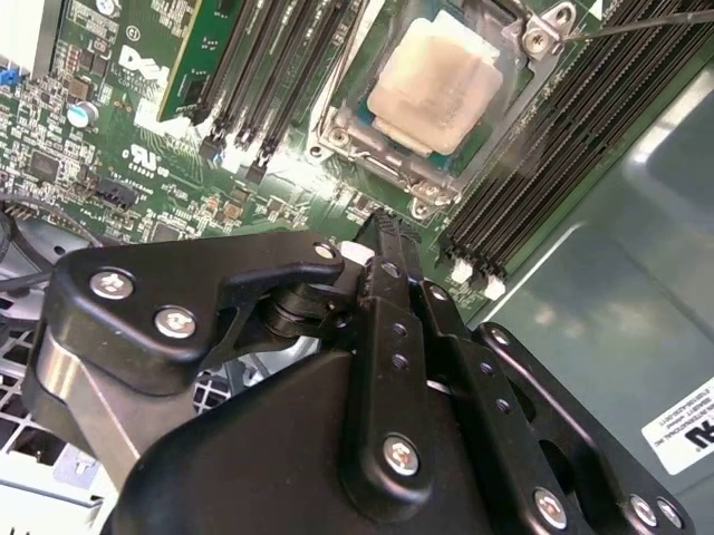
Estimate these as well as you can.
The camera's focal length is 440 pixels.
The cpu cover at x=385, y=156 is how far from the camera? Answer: About 0.190 m
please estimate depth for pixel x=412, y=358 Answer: About 0.086 m
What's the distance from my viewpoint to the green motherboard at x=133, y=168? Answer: About 0.197 m
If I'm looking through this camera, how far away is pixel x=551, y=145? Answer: About 0.191 m
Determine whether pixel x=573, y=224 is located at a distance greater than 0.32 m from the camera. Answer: No
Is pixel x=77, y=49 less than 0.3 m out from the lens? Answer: Yes
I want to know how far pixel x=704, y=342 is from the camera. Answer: About 0.135 m
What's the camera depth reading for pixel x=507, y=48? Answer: About 0.167 m
